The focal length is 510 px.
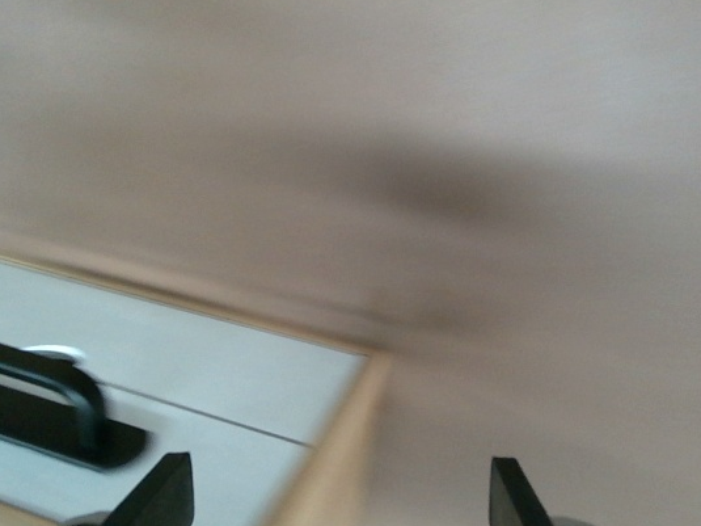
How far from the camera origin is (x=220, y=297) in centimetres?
37.2

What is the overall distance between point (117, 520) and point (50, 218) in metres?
0.345

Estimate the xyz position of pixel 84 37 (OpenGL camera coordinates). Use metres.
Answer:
(-0.175, 0.148, -0.347)

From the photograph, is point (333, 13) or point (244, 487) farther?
point (333, 13)

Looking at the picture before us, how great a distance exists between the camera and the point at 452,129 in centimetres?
29.3

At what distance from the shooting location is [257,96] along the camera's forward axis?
0.323 meters

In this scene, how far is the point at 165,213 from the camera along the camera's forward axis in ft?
1.200

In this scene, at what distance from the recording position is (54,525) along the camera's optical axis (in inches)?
7.43

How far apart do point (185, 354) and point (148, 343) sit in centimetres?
2.6

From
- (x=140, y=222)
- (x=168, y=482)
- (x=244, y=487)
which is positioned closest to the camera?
(x=168, y=482)

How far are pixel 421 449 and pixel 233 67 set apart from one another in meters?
0.286

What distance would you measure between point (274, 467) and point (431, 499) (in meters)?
0.190

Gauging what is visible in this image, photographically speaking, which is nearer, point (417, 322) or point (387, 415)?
point (417, 322)

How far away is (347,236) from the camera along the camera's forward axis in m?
0.330

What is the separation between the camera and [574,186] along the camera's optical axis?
28.2 centimetres

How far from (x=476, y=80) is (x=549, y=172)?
6.6 centimetres

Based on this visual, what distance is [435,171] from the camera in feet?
0.994

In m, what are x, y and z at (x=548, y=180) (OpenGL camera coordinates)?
(0.113, 0.047, -0.285)

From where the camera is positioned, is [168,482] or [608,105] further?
[608,105]

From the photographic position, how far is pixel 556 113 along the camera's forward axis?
275 mm

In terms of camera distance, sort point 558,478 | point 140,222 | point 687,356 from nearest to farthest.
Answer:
1. point 687,356
2. point 558,478
3. point 140,222

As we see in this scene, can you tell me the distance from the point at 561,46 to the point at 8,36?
361 mm

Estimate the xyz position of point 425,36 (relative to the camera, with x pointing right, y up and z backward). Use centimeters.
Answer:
(4.2, 12.6, -28.4)
